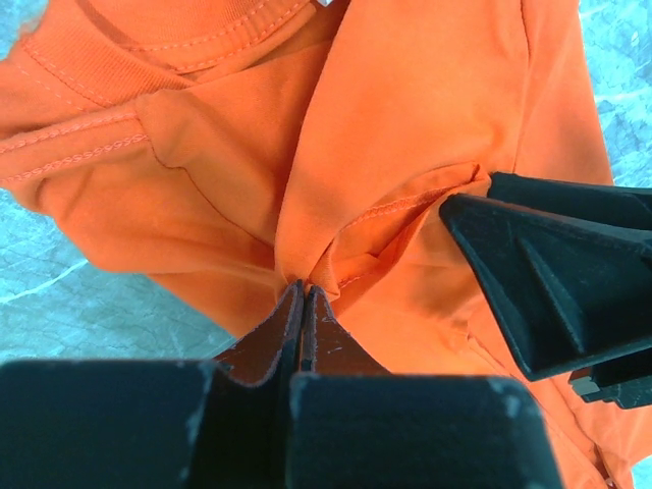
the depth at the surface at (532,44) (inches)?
7.0 inches
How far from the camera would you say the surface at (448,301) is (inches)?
9.0 inches
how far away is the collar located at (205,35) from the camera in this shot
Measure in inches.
5.6 inches
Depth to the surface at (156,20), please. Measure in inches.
5.4 inches
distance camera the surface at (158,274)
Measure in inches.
6.5 inches
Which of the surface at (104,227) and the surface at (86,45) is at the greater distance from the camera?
The surface at (104,227)
